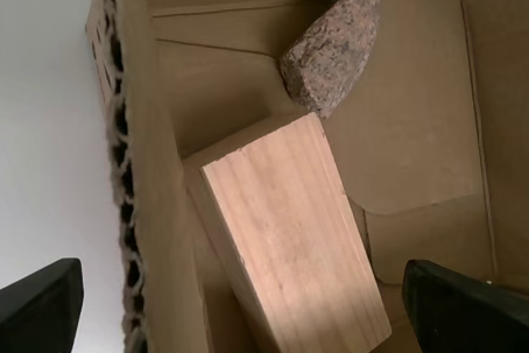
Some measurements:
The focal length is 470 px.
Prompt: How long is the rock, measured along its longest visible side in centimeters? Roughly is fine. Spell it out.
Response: six centimetres

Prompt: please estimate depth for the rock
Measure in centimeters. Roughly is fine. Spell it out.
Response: twenty-two centimetres

